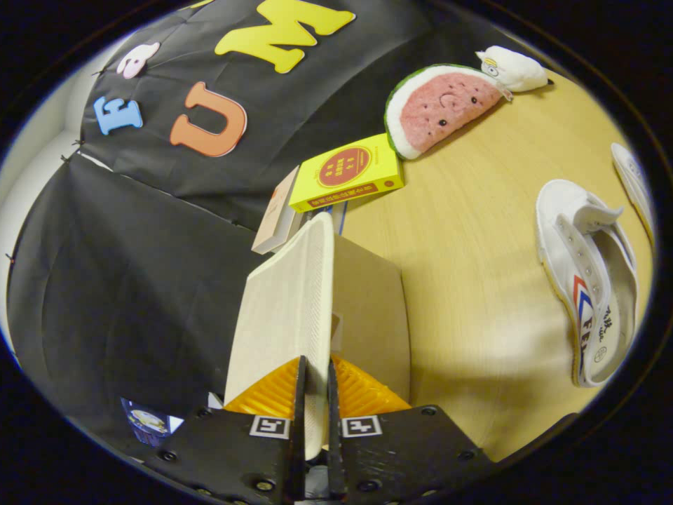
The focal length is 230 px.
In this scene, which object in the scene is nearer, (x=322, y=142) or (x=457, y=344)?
(x=457, y=344)

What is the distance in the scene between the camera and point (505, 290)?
0.197m

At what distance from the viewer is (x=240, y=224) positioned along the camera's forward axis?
3.366 ft

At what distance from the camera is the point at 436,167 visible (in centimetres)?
37.8

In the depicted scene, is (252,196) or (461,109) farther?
(252,196)

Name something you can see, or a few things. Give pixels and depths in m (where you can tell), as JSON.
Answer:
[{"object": "white canvas shoe", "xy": [589, 281]}, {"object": "yellow carton", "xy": [348, 176], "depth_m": 0.451}, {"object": "watermelon-slice plush", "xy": [439, 105], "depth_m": 0.283}, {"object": "wooden table", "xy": [470, 294], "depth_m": 0.235}, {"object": "pale box", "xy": [277, 221], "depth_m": 0.559}, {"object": "small white plush", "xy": [512, 67]}]

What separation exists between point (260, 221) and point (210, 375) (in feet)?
2.928

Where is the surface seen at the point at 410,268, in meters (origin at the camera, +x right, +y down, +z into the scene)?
(0.114, 0.027, 0.335)

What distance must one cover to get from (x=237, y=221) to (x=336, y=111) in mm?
735

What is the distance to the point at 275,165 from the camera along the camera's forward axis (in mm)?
750

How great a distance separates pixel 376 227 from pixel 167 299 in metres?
0.909

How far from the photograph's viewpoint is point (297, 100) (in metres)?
0.524

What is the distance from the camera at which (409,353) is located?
0.257 meters

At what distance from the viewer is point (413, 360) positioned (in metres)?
0.251

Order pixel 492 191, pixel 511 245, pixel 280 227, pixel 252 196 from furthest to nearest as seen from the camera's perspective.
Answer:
1. pixel 252 196
2. pixel 280 227
3. pixel 492 191
4. pixel 511 245

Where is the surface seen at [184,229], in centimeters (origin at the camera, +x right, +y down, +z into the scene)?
(-68.6, -12.6, 84.9)

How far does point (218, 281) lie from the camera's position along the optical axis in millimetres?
907

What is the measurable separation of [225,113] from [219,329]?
1.004m
